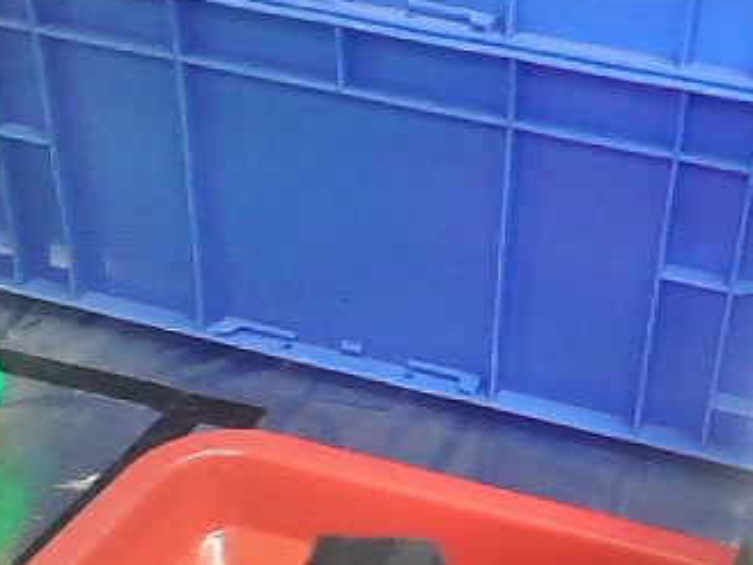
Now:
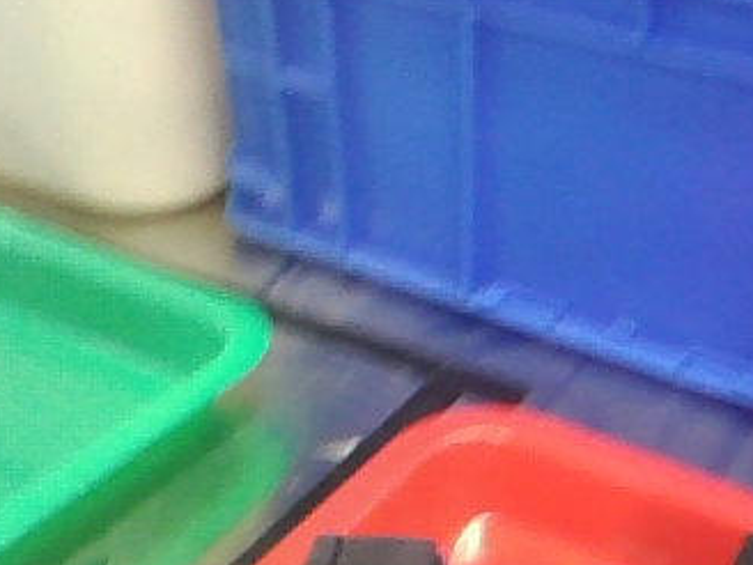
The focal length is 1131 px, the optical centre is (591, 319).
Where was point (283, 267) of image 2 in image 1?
[15, 314]
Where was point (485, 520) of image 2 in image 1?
[223, 535]
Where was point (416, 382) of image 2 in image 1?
[155, 413]
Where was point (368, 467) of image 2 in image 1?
[108, 495]
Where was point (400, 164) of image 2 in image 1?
[127, 208]
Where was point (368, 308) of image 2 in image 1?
[103, 348]
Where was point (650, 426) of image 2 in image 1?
[381, 430]
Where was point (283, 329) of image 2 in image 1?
[17, 374]
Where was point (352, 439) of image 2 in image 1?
[93, 471]
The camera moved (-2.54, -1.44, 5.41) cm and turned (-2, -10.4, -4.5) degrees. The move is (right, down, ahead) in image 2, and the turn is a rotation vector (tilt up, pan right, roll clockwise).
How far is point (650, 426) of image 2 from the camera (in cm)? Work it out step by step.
Same point in image 1: (381, 430)
Lens distortion: small
Without the rotation = (381, 430) rotated by (2, 10.4, 4.5) degrees = (582, 380)
Parallax in x = 582 - 650 = -68 px
Pixels from centre = 582 - 591 = -9 px
Depth = (focal length · move right - pixels from centre · move ahead) / parallax = (1131 · (-2.54) - (-9) · 5.41) / (-68) = (-2872.74 - (-48.69)) / (-68) = -2824.05 / (-68) = 41.5 cm
